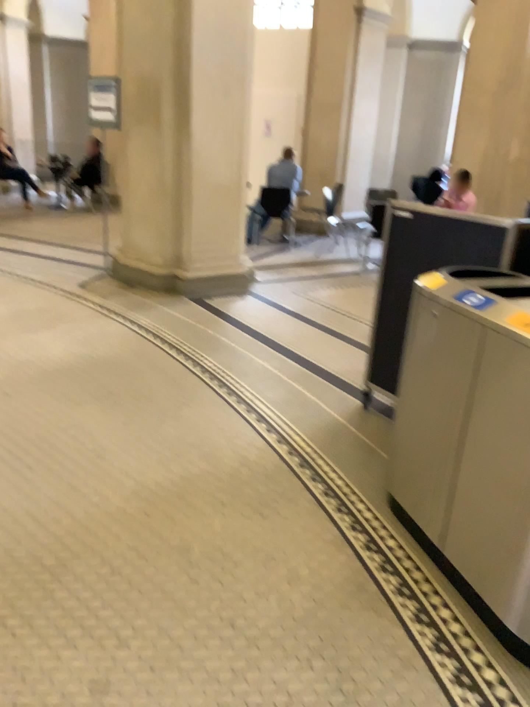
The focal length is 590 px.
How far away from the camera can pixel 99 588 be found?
6.64 ft

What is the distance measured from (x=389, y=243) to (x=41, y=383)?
215cm

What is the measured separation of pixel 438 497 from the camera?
2.16m

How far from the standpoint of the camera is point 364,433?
322 cm

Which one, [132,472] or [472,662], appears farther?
[132,472]

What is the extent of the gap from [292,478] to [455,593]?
35.9 inches

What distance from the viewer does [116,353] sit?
407 cm

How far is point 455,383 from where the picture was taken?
2002 mm

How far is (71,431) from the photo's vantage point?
3.02 m

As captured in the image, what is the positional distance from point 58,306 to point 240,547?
131 inches

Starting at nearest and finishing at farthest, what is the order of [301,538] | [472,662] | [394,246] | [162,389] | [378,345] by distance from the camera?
[472,662] < [301,538] < [394,246] < [378,345] < [162,389]

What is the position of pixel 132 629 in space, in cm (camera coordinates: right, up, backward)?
(-42, -88, -187)

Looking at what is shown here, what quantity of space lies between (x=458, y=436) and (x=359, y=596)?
654 millimetres

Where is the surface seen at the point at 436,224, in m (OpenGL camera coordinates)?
(0.82, 0.61, -2.85)

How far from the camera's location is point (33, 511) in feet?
7.82

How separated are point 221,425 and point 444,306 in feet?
5.16

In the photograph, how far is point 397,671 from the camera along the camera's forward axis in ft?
5.85

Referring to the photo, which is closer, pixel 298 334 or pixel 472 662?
pixel 472 662

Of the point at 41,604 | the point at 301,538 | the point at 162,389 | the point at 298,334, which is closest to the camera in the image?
the point at 41,604

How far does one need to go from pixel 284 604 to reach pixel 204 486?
773 millimetres

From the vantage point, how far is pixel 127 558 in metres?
2.17

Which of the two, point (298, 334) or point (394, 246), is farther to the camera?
point (298, 334)

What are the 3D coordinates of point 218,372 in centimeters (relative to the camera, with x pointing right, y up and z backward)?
(-31, -14, -387)
